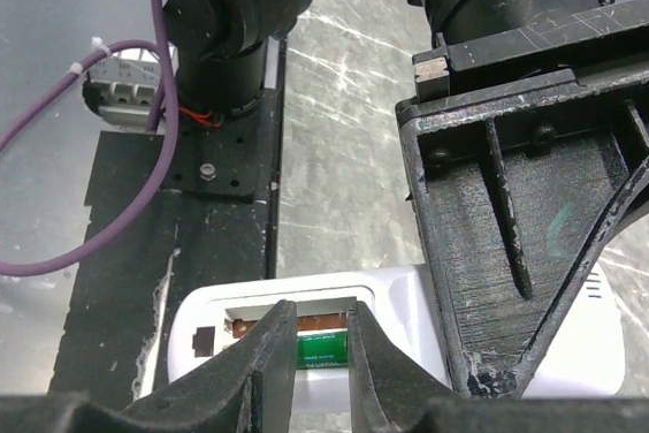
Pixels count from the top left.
Under 2 centimetres from my fingertips to the green battery? Yes or no?

Yes

